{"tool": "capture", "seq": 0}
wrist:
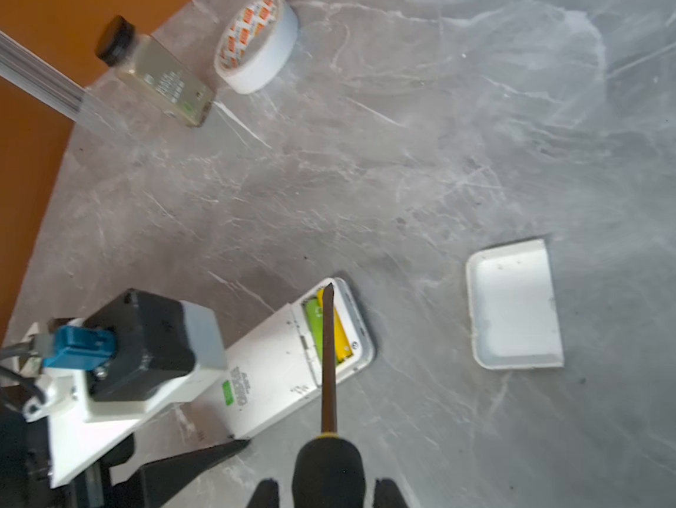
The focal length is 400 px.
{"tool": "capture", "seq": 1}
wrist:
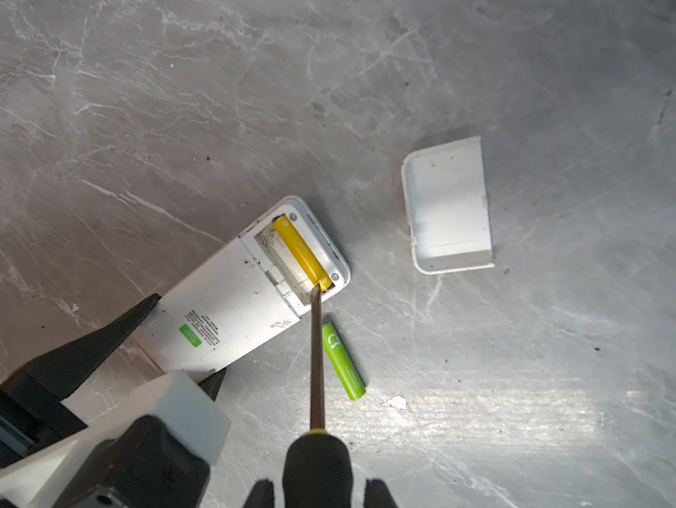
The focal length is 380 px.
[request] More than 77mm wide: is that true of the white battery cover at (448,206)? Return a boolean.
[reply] False
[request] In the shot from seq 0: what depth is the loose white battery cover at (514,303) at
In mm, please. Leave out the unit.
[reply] 192
